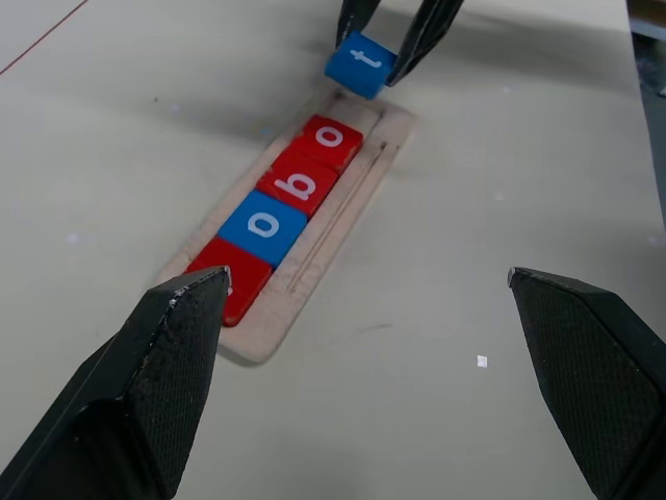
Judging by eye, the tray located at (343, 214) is 20.1 cm from the camera.
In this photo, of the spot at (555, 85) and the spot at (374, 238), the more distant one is the spot at (555, 85).
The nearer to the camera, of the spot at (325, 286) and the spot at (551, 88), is the spot at (325, 286).
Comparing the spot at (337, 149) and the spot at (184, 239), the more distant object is the spot at (337, 149).
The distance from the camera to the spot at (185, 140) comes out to 21.0 cm.
